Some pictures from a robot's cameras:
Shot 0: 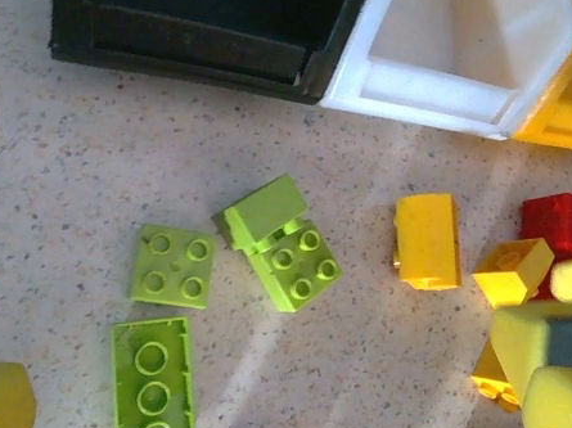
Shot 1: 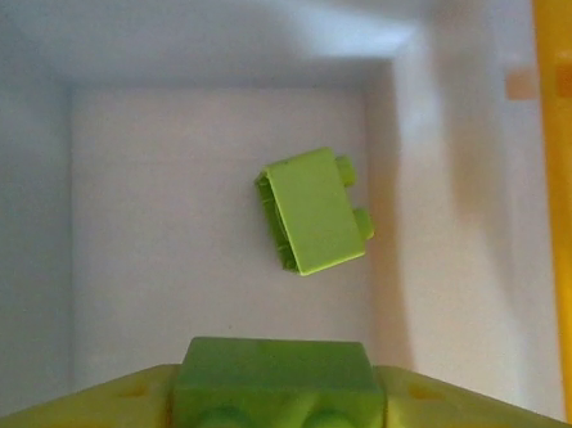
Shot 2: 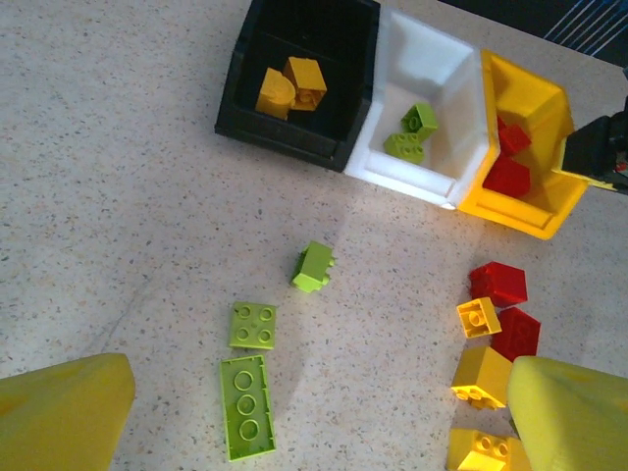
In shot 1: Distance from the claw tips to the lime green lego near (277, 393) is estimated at 20 millimetres.
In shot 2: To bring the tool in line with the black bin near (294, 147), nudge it left.
